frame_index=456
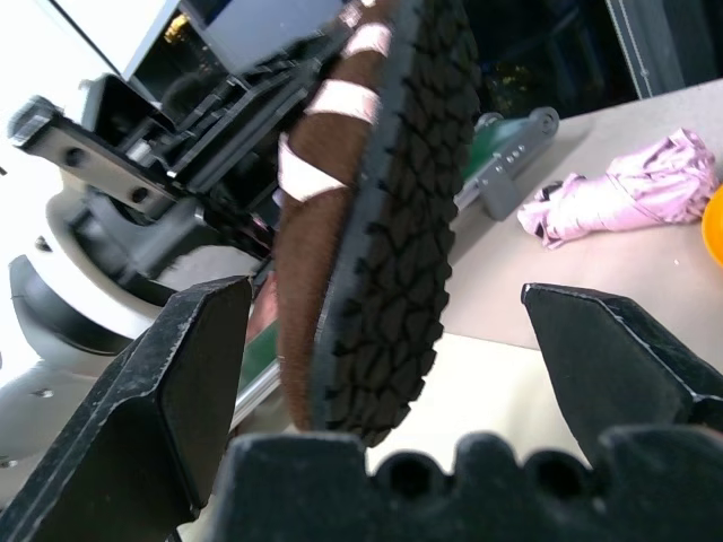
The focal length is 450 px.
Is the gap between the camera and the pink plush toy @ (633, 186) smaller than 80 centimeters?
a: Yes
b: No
a: Yes
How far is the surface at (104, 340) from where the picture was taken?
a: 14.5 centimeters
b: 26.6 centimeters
a: 14.5 centimeters
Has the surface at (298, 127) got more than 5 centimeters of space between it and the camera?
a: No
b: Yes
b: Yes
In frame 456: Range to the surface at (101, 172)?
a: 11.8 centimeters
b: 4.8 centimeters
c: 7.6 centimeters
a: 11.8 centimeters
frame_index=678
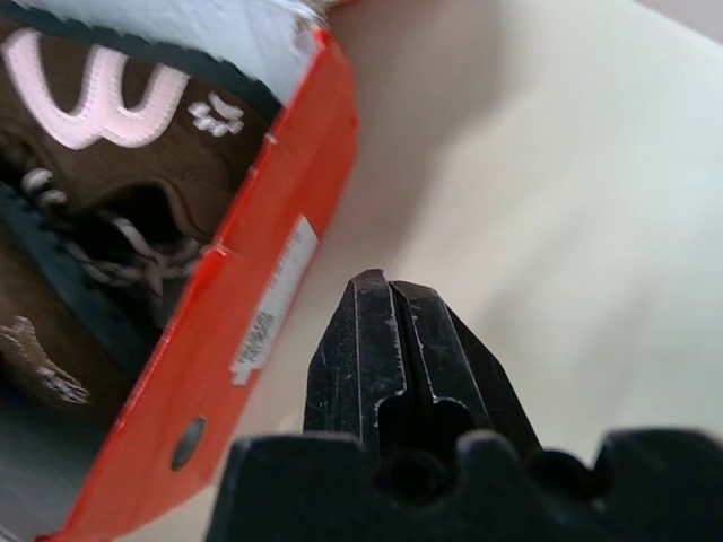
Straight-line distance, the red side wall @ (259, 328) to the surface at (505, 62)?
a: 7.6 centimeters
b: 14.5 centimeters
b: 14.5 centimeters
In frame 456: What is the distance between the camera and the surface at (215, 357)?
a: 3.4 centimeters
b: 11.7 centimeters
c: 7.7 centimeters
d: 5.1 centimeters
c: 7.7 centimeters
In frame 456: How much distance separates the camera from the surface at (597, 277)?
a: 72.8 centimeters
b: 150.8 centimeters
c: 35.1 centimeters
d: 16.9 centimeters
c: 35.1 centimeters
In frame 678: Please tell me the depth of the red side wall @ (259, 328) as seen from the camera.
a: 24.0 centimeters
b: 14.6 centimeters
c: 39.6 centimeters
b: 14.6 centimeters
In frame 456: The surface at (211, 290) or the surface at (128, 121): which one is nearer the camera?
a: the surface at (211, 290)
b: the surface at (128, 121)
a: the surface at (211, 290)
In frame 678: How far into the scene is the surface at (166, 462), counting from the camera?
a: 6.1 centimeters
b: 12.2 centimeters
b: 12.2 centimeters
